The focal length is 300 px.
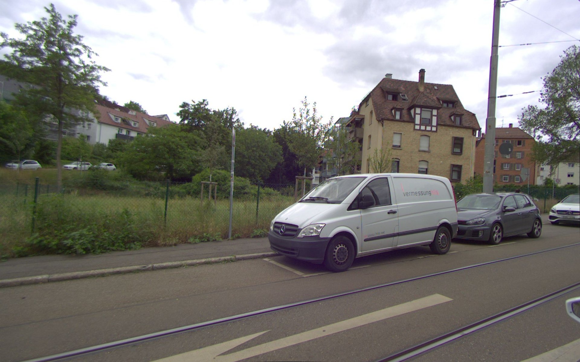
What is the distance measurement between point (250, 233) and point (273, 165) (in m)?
49.0

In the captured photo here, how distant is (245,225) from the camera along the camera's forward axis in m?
8.70

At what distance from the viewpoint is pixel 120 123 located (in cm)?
7368

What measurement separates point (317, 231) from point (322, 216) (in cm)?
31

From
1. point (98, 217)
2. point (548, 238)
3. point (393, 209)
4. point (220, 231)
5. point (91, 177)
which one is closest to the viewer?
point (393, 209)

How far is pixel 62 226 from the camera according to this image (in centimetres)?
657

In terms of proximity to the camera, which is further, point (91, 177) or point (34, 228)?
point (91, 177)

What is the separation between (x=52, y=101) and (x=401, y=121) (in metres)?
36.0

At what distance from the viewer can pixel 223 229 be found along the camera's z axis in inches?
334

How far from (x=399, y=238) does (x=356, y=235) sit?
124cm

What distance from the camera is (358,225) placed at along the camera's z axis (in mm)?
5707

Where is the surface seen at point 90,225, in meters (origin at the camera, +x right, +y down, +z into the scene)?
(-4.56, 0.92, 6.72)

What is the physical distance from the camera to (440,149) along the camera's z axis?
35765 millimetres

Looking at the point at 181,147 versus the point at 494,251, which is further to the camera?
the point at 181,147

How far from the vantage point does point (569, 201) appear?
13391 millimetres

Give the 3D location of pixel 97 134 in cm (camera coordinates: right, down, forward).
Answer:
(-4566, -1090, 6957)

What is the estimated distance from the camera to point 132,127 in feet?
254

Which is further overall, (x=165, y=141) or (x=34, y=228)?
(x=165, y=141)

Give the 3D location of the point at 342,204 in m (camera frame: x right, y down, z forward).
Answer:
(0.96, 0.38, 5.63)

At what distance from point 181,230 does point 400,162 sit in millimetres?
31895

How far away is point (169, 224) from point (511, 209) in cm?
1007

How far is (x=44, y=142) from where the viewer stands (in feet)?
148

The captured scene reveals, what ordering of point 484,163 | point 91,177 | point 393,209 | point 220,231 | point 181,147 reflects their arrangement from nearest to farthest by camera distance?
point 393,209, point 220,231, point 484,163, point 91,177, point 181,147
